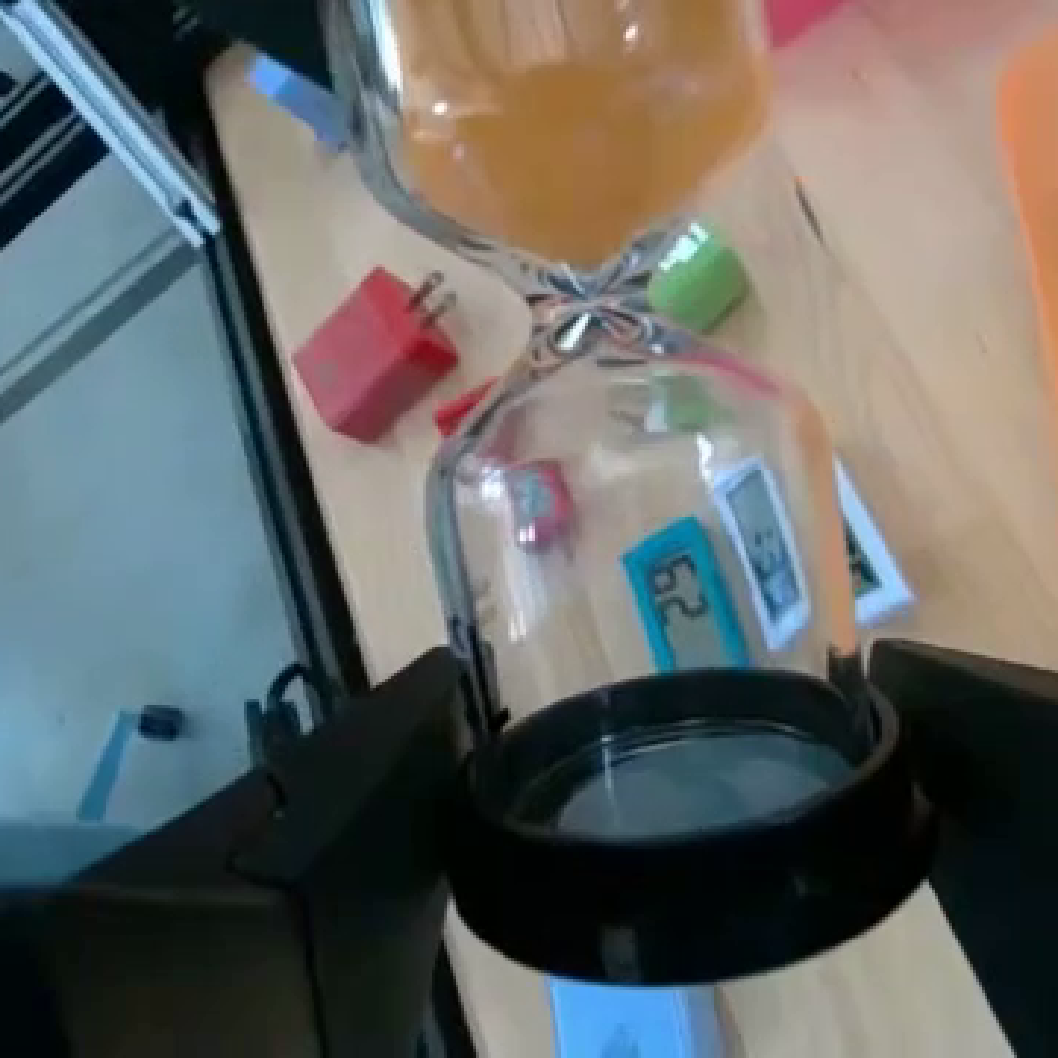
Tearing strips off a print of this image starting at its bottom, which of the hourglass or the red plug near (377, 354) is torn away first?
The hourglass.
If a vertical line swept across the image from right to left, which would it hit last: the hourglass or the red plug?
The red plug.
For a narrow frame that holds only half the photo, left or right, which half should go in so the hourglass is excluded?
Left.
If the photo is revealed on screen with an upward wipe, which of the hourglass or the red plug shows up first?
The hourglass.
